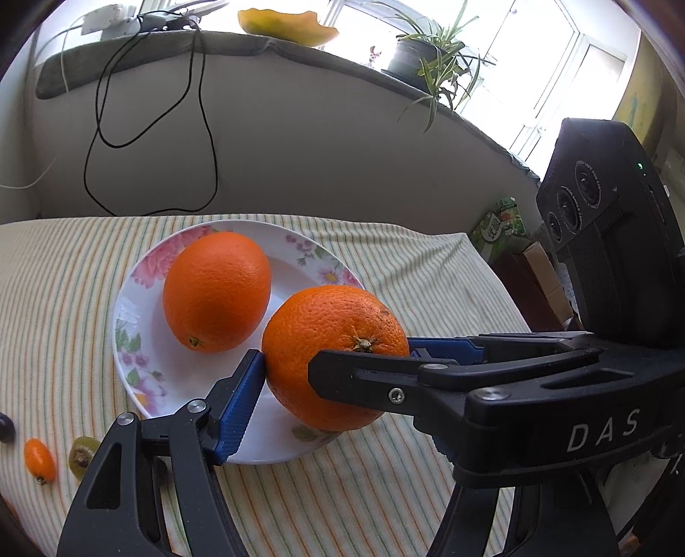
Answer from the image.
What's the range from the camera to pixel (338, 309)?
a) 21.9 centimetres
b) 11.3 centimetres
b
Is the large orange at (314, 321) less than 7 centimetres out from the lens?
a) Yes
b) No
b
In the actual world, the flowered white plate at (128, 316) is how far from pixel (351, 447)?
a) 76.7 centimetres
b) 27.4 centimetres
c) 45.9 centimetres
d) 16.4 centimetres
d
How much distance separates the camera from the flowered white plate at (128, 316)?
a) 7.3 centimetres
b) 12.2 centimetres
b
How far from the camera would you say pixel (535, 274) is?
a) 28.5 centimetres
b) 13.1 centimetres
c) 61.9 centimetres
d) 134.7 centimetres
c
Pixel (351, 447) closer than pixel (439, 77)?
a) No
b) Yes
b
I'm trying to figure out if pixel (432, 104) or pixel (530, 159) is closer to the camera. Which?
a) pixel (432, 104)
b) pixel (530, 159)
a
